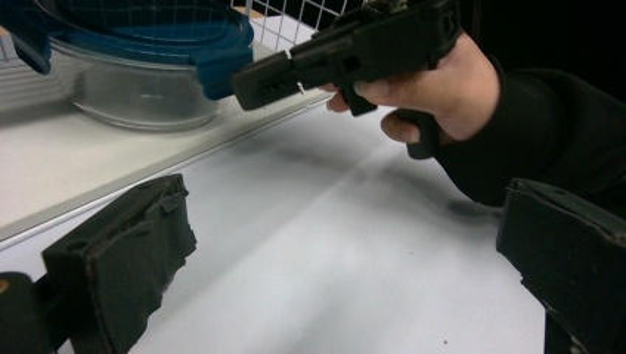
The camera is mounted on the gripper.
depth of the point at (281, 61)
A. 8.8 cm
B. 42.0 cm
C. 19.2 cm
C
depth of the point at (138, 115)
A. 12.7 cm
B. 22.3 cm
C. 7.2 cm
B
The point at (186, 146) vs the point at (220, 238): is the first one nearer the camera?
A. No
B. Yes
A
Which is closer to the camera if you compare the point at (236, 39) and the point at (421, 86)?
A. the point at (421, 86)
B. the point at (236, 39)
A
Is the gap between the camera and the point at (146, 15) smaller than 40 cm?
A. No
B. Yes
B
How far is the point at (186, 146) to the point at (138, 115)?
A. 2.6 cm
B. 3.8 cm
B
In three-dimensional space, how far apart are the point at (421, 86) and the point at (220, 238)?
A. 1.8 cm
B. 15.6 cm
C. 7.5 cm
D. 3.6 cm
B
